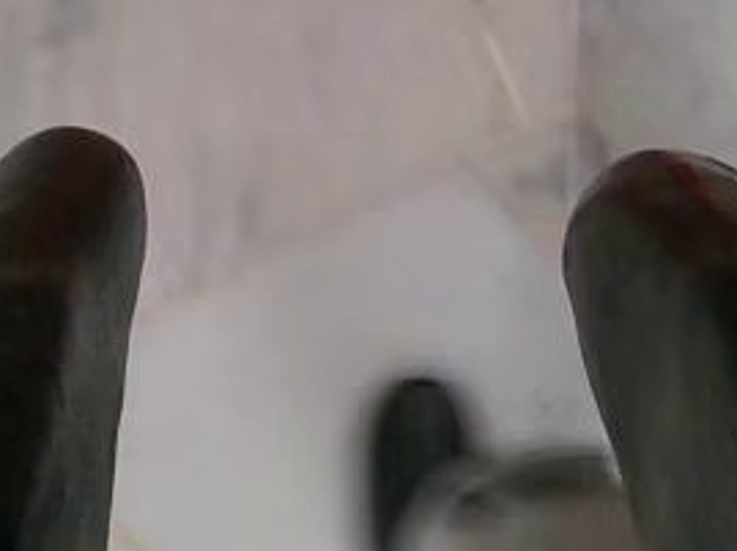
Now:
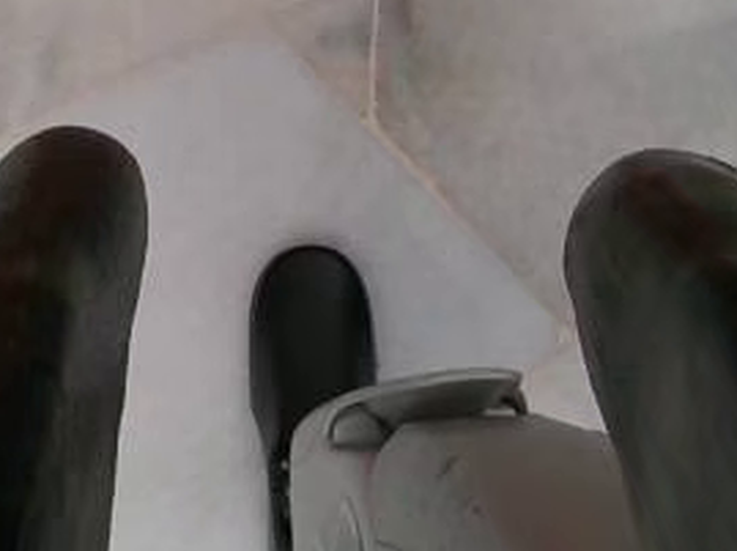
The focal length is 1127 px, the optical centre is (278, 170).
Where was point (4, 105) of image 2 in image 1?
[202, 256]
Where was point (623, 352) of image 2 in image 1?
on the gripper
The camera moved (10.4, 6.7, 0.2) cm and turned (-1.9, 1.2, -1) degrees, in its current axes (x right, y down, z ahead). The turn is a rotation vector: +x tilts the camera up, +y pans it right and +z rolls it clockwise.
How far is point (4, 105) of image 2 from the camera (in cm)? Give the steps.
Same point in image 1: (202, 256)
Lens distortion: small
With the camera's turn undone = (202, 256) rotated by (1.9, -1.2, 1) degrees = (177, 217)
Disparity in x = 177 - 4 = 173 px
Pixels from centre = 177 - 278 = -101 px
Depth = (focal length * move right - pixels from centre * move ahead) / disparity = (1127 * 10.4 - (-101) * 0.2) / 173 = (11720.8 - (-20.2)) / 173 = 11741 / 173 = 67.9 cm
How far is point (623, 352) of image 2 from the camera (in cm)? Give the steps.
Same point in image 1: it moves with the camera, so can't triangulate
Estimated depth ~ 9.3 cm
